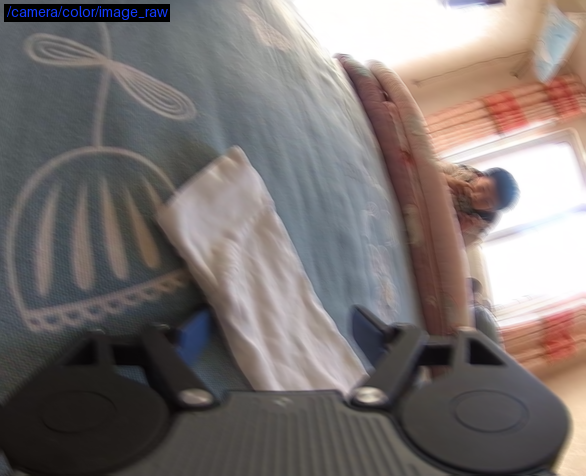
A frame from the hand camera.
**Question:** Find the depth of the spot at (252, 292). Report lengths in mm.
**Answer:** 183

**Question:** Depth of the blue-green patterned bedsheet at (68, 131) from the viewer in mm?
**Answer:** 99

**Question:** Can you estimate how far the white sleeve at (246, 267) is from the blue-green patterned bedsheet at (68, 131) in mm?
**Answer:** 130

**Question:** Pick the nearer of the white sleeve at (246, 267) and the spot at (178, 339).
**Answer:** spot at (178, 339)

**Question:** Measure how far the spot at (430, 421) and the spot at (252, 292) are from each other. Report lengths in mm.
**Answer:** 145

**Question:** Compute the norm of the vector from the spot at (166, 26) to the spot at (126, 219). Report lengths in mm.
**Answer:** 164

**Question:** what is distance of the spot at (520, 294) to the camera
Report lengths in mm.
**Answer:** 2039

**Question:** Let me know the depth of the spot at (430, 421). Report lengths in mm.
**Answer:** 49

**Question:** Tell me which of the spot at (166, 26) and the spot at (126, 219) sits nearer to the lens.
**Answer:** spot at (126, 219)

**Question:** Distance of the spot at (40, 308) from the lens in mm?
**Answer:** 78

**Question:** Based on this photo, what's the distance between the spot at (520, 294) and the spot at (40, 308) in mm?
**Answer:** 2946

